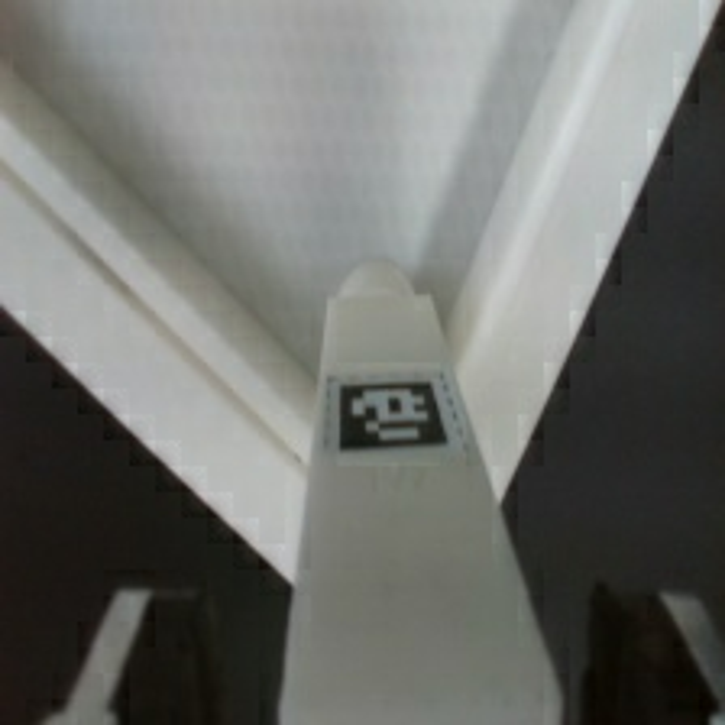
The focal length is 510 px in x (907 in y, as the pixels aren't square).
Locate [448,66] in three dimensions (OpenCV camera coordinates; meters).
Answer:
(0.026, -0.054, 0.168)

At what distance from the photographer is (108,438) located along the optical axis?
189mm

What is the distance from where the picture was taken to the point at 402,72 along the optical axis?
0.17 metres

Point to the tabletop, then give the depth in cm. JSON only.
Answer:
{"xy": [292, 147], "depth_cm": 17.1}

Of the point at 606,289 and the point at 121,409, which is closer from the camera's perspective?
the point at 121,409

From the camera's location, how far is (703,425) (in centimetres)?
19.2

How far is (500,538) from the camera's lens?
75 millimetres

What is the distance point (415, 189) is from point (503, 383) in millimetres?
48

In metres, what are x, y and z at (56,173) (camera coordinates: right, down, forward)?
(-0.092, -0.031, 0.152)

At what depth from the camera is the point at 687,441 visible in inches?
7.60

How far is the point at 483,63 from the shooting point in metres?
0.17

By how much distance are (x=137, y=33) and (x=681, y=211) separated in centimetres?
18.6

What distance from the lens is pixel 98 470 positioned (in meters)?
0.19

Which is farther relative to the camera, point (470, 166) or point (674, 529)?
point (674, 529)

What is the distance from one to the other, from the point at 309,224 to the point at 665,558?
0.16m

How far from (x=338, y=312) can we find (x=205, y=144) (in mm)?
62

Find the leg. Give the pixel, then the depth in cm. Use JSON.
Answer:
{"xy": [406, 519], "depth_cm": 7.8}

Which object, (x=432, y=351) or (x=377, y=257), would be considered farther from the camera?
(x=377, y=257)

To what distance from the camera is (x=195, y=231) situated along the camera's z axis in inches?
6.91
